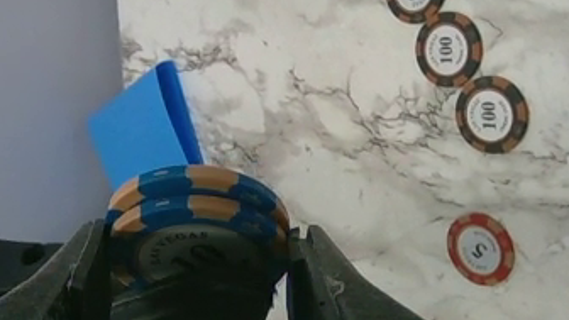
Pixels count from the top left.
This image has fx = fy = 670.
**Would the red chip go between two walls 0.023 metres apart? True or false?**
false

